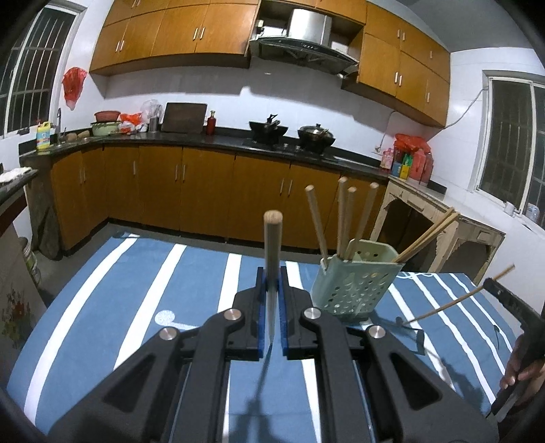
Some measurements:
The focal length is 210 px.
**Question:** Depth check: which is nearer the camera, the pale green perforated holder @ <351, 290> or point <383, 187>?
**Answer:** The pale green perforated holder @ <351, 290> is closer.

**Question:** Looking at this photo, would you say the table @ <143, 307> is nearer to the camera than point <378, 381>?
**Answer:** No

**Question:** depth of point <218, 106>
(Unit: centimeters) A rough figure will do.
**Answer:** The camera is 166 cm from point <218, 106>.

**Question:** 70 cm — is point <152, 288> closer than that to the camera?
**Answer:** Yes

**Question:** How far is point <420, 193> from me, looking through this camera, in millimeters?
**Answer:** Roughly 1038 mm from the viewpoint.

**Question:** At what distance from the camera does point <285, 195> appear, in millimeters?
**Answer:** 1482 mm, roughly.

